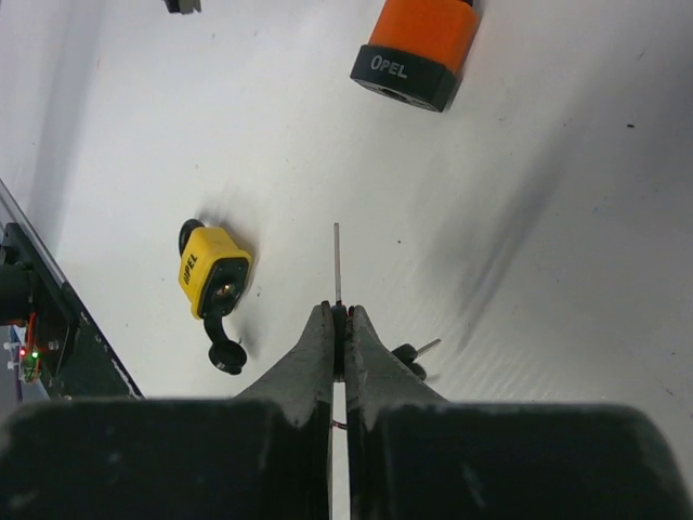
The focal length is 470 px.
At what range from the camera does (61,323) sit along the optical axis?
0.441 metres

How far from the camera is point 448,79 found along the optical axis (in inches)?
7.69

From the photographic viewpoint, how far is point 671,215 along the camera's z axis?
0.517 ft

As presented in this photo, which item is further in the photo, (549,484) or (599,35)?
(599,35)

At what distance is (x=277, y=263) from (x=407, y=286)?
88mm

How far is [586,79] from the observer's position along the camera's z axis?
0.174m

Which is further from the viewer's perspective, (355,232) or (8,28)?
(8,28)

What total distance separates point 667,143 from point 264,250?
203 mm

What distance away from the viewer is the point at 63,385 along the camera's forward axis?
1.465 ft

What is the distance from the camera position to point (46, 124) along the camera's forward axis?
0.483 m

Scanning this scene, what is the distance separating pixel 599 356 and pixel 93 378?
16.08 inches

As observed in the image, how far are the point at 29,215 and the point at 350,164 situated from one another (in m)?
0.445

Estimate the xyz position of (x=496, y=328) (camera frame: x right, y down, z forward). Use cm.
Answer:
(6.3, 2.9, 19.5)

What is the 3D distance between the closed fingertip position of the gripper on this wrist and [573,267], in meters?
0.093

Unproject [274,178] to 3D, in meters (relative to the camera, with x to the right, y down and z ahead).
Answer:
(-0.042, -0.048, 0.276)

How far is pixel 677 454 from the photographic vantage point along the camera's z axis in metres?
0.157

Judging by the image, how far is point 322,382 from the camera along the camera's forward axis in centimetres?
8.5

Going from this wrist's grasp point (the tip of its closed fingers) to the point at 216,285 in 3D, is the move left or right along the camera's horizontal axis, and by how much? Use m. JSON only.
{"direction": "left", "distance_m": 0.074}

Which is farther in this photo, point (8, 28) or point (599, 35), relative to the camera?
point (8, 28)

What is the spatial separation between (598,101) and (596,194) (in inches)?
1.34

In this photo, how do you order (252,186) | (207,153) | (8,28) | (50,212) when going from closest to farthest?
1. (252,186)
2. (207,153)
3. (50,212)
4. (8,28)

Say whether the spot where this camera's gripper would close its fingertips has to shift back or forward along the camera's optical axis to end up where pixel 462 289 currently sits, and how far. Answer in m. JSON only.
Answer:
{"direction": "forward", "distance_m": 0.054}

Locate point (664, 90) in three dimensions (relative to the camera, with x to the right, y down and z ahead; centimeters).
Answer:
(10.9, -5.8, 15.9)

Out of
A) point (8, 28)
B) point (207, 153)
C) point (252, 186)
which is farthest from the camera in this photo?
point (8, 28)

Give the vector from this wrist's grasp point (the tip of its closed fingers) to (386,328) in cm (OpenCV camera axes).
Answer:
(2.1, 1.6, 7.9)

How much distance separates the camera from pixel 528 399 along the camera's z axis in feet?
0.613

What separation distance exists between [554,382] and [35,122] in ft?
1.844
